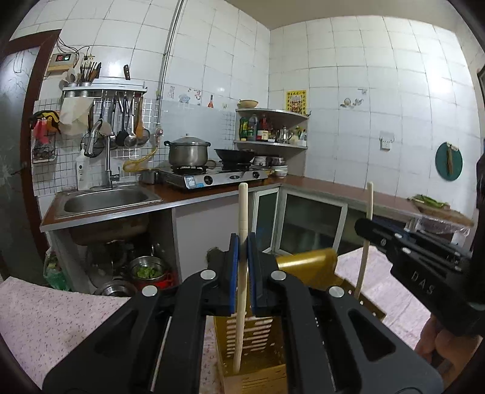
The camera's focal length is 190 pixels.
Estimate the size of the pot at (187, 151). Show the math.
Physical size: about 22.7 cm
Opposite edges: (169, 150), (207, 149)
Size in the image = sqrt((207 - 169)^2 + (150 - 149)^2) = 38 px
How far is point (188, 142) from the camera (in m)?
1.01
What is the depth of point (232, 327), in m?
0.15
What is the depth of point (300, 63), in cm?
167.7
